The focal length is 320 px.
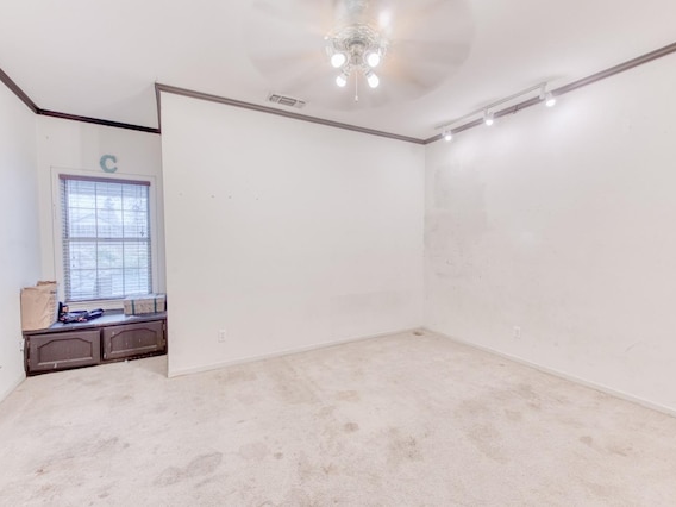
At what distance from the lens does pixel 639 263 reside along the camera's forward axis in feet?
8.44

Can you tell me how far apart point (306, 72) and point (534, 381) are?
11.4 ft

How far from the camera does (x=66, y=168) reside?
3.66 m

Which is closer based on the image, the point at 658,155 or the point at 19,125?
the point at 658,155

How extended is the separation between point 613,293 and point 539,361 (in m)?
0.98

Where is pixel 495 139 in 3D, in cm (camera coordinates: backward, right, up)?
(-365, 181, 130)

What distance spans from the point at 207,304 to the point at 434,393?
7.64 ft

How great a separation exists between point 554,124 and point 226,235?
3439 millimetres

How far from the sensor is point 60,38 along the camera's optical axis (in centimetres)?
229

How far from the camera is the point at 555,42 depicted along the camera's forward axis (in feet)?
7.64

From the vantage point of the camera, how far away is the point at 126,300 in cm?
367

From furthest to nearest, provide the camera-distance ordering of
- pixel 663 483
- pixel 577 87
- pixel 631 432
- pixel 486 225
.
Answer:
1. pixel 486 225
2. pixel 577 87
3. pixel 631 432
4. pixel 663 483

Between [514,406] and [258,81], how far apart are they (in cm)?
351

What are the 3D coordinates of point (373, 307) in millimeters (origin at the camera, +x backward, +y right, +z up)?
(-4283, 473, -732)

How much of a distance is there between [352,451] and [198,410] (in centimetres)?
129

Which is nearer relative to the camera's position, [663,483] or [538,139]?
[663,483]

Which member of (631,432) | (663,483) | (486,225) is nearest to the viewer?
(663,483)

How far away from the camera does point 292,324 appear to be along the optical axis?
12.2ft

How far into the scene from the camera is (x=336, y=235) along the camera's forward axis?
3.97 meters

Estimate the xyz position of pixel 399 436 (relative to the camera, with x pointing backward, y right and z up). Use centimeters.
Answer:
(-217, 42, -125)

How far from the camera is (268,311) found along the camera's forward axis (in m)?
3.57

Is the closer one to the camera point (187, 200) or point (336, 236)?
point (187, 200)

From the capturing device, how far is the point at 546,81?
288 cm
